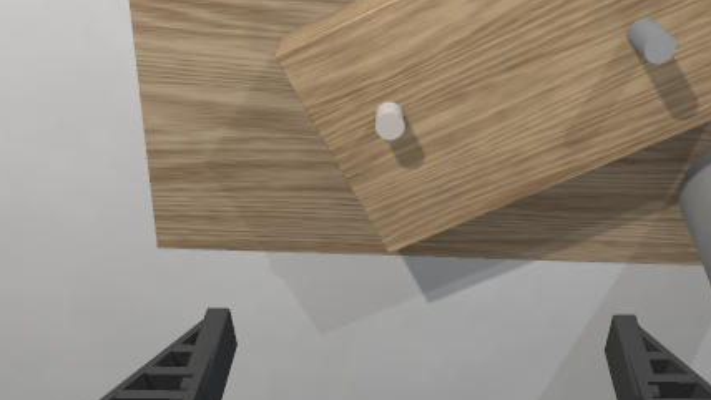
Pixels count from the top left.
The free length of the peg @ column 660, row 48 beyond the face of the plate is 2.5 cm.
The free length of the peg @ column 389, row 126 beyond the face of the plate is 1.4 cm.
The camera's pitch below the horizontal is 60°.
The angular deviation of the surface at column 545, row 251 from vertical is 90°.
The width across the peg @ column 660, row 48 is 1.5 cm.
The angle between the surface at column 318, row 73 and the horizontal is 0°.
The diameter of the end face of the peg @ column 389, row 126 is 1.4 cm.
